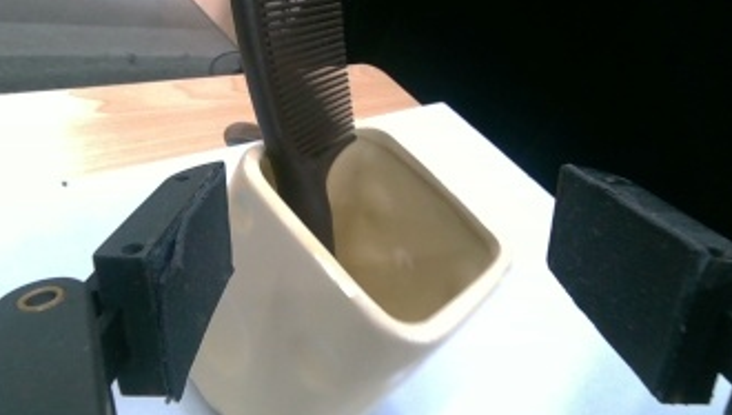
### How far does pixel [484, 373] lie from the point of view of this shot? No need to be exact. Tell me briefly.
The camera is 11 inches from pixel [484, 373].

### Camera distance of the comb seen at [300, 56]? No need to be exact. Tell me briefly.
6 inches, roughly.

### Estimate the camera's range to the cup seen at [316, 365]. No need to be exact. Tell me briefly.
I'd say 6 inches.

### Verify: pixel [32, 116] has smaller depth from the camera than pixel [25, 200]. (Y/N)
N.

